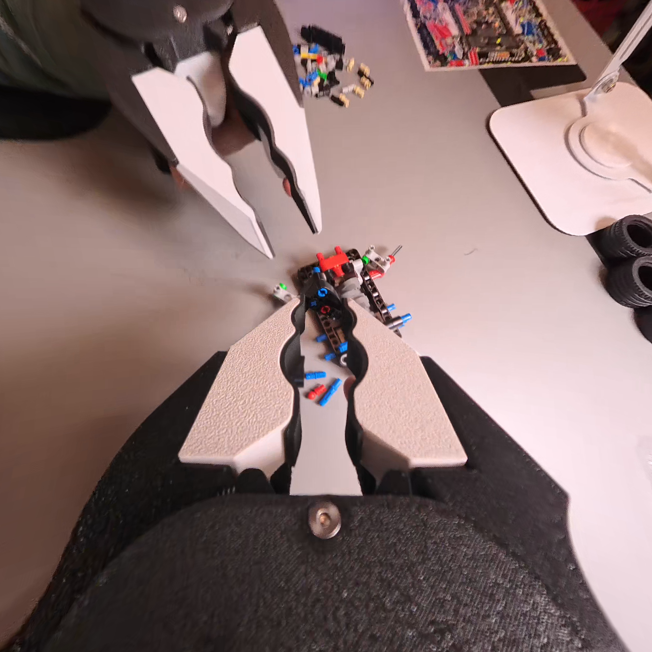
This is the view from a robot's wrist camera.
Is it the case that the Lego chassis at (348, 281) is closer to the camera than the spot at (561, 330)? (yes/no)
yes
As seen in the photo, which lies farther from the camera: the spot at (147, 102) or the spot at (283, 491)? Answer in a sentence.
Seen from the camera, of the spot at (147, 102) and the spot at (283, 491) the further one is the spot at (283, 491).
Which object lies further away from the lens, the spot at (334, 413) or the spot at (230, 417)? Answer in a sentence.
Comparing how far the spot at (334, 413) and the spot at (230, 417) are from the camera, the farther is the spot at (334, 413).
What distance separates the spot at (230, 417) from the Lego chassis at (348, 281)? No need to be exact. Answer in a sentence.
The vector from the spot at (230, 417) to the Lego chassis at (348, 281) has a length of 14 cm.
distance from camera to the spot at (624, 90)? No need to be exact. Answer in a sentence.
The z-distance from the camera to the spot at (624, 90) is 33 cm.
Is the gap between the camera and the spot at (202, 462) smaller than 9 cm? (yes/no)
yes
